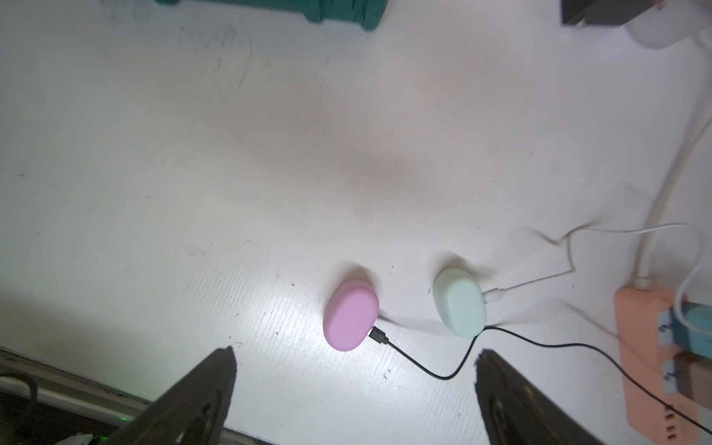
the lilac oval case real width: 44 mm
